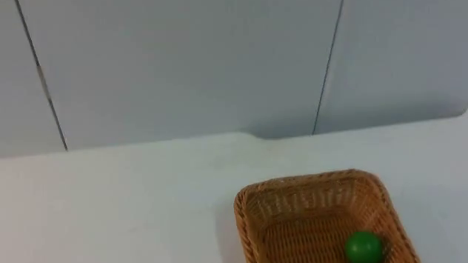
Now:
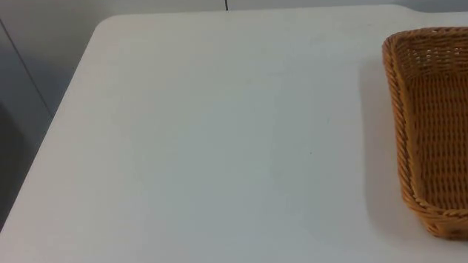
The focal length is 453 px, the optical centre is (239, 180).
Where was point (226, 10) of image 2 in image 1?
[67, 151]
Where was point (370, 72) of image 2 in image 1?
[226, 219]
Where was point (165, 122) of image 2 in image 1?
out of view
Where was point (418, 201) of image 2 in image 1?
out of view
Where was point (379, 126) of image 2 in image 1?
out of view
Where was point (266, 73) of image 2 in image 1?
[118, 233]
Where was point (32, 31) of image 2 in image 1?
out of view
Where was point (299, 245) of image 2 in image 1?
out of view
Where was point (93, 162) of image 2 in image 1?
out of view
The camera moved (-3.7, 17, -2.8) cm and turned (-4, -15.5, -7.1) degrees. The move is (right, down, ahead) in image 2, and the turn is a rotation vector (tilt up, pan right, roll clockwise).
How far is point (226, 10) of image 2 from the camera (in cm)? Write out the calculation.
Same point in image 1: (67, 151)
Lens distortion: small
Without the rotation = (67, 151) rotated by (4, 15.5, 7.1) degrees = (202, 109)
Shift in y = 109 − 10 = 99 px
Pixels from centre = 109 − 180 = -71 px
Depth = (focal length × move down − pixels from centre × move ahead) / shift = (453 × 17 − (-71) × (-2.8)) / 99 = (7701 − 198.8) / 99 = 7502.2 / 99 = 75.8 cm
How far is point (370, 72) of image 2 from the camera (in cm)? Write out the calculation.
Same point in image 1: (226, 219)
Lens distortion: small
Without the rotation = (226, 219) rotated by (4, 15.5, 7.1) degrees = (347, 194)
Shift in y = 194 − 72 = 122 px
Pixels from centre = 194 − 180 = 14 px
Depth = (focal length × move down − pixels from centre × move ahead) / shift = (453 × 17 − 14 × (-2.8)) / 122 = (7701 − (-39.2)) / 122 = 7740.2 / 122 = 63.4 cm
